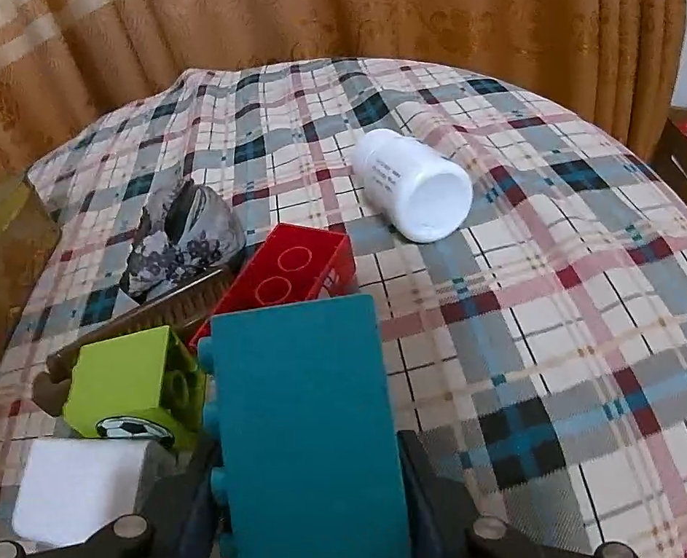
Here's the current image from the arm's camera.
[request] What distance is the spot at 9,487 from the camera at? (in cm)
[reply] I'd say 13.4 centimetres.
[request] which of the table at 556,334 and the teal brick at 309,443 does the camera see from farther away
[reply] The table, by depth.
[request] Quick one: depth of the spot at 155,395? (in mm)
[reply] It's about 120 millimetres away.
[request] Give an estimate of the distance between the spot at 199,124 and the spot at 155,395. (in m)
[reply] The distance is about 0.239 metres.
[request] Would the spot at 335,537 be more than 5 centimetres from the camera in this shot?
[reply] Yes.
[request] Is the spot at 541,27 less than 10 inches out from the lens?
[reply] No.
